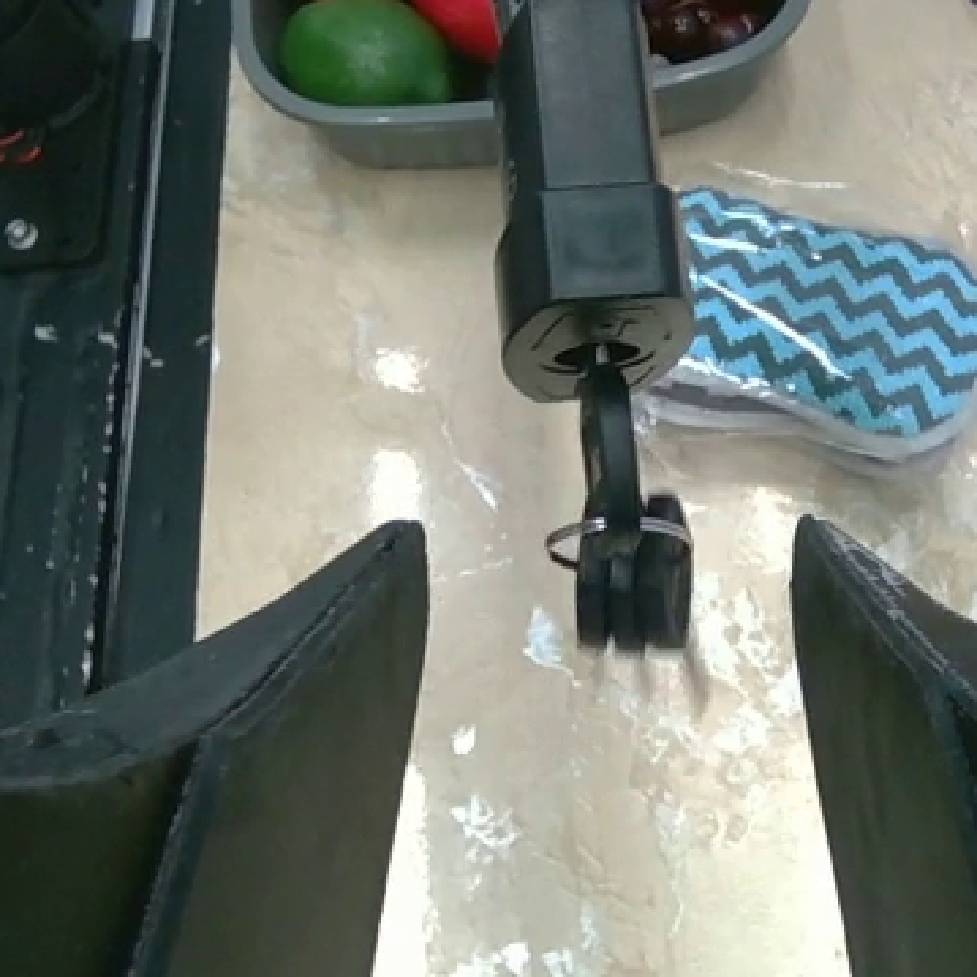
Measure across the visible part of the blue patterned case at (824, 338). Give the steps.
Real size ≈ 8.0 cm
Edge pixels: (806, 431), (845, 231)
Size in the image = sqrt((845 - 806)^2 + (431 - 231)^2) = 204 px
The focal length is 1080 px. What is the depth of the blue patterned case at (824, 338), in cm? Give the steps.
Depth = focal length * real size / size in the image = 1080 * 8.0 / 204 = 42.4 cm
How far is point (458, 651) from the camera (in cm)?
41.8
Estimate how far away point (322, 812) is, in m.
0.10
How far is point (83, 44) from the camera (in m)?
0.49
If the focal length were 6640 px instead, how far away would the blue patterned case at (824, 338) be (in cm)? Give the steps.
Depth = focal length * real size / size in the image = 6640 * 8.0 / 204 = 260.4 cm
